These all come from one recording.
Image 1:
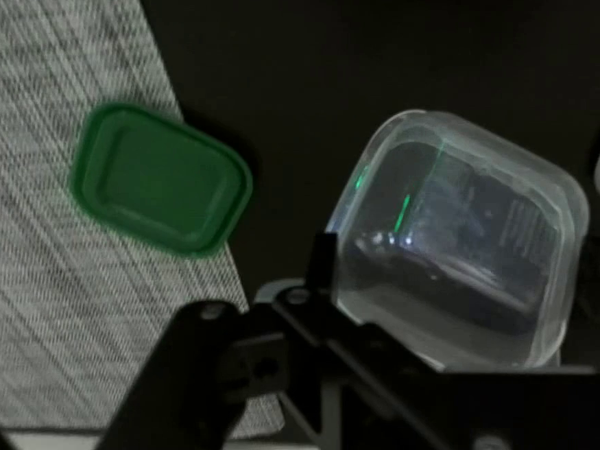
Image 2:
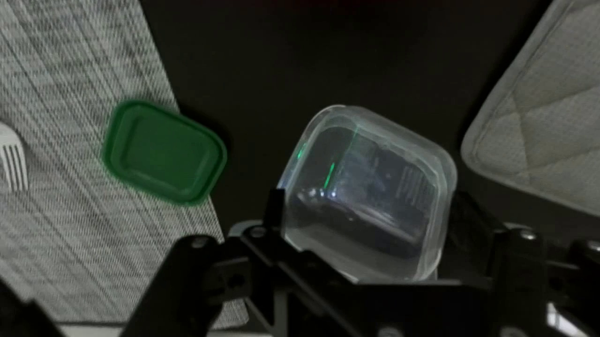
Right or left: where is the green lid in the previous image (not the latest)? Left.
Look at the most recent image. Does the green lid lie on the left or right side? Left.
